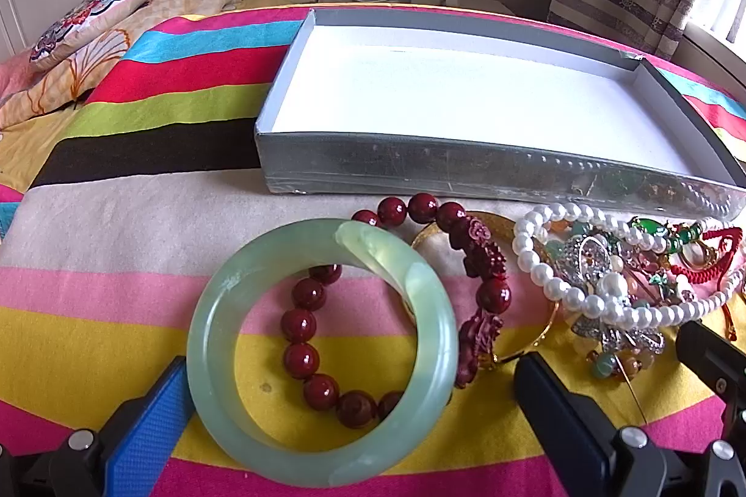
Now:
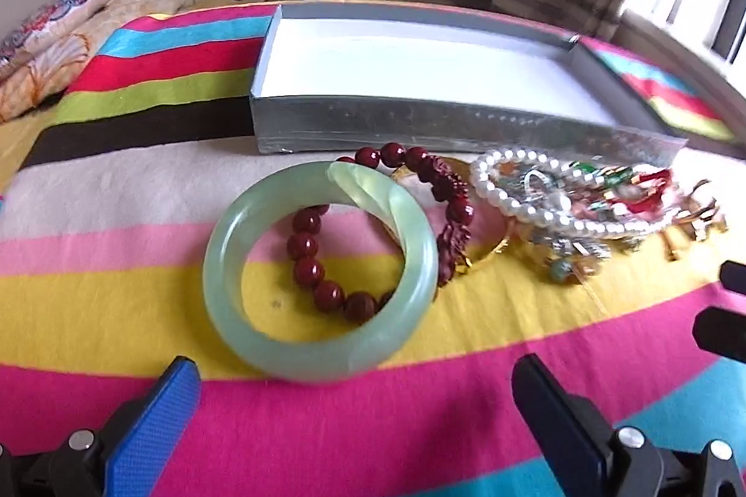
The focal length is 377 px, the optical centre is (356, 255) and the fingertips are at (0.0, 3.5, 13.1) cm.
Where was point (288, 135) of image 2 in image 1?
[300, 176]
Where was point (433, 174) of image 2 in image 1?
[467, 241]
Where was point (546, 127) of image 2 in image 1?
[605, 174]
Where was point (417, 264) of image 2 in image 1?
[428, 370]
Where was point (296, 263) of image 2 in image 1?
[289, 346]
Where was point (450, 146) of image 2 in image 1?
[494, 194]
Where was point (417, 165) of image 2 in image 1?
[450, 225]
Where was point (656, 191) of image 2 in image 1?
[723, 256]
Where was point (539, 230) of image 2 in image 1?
[588, 320]
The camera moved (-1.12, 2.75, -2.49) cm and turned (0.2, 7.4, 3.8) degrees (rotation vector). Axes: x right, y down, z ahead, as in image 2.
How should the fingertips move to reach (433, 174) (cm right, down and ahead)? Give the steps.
Same point in image 1: (467, 241)
Lens distortion: small
Corrected for the turn = (467, 241) rotated by (-0.2, -7.4, -3.8) degrees = (415, 237)
Disparity in y = 237 - 174 = 63 px
Pixels from centre = 237 - 255 = -18 px
Depth = (focal length * move down - pixels from centre * move ahead) / disparity = (377 * 2.75 - (-18) * (-2.49)) / 63 = (1036.75 - 44.82) / 63 = 991.93 / 63 = 15.7 cm
Right of the camera = (x - centre x) * depth / focal length = (433 - 356) * 15.7 / 377 = 3.2 cm
Down from the camera = (y - centre y) * depth / focal length = (174 - 255) * 15.7 / 377 = -3.4 cm
Offset = (right, down, depth) - fingertips = (3.2, -3.4, 15.7) - (0.0, 3.5, 13.1) = (3.2, -6.9, 2.6) cm
Between the fingers? no
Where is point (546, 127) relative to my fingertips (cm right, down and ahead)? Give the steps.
Same point in image 1: (605, 174)
Lens distortion: too large to triangulate
Depth by eye ≈ 18.3 cm
Right of the camera ≈ 10.6 cm
Down from the camera ≈ -7.1 cm
Offset = (right, down, depth) - fingertips = (10.6, -7.1, 18.3) - (0.0, 3.5, 13.1) = (10.6, -10.6, 5.2) cm
Between the fingers? no
